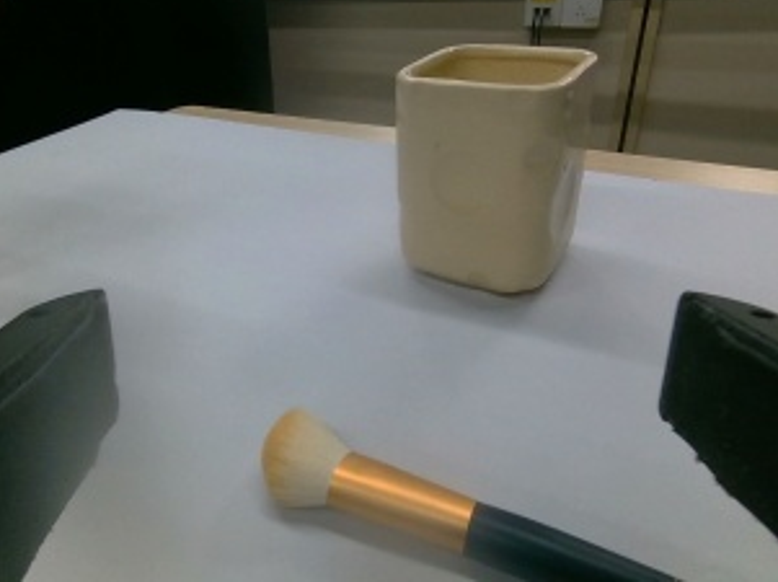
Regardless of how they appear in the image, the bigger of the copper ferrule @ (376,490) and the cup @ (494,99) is the cup.
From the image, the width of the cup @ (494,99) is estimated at 3.5 inches.
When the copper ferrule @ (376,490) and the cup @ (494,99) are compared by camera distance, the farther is the cup.
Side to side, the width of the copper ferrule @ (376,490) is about 0.7 inches.
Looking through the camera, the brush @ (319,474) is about 7.4 inches away.
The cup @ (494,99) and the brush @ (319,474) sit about 6.6 inches from each other.
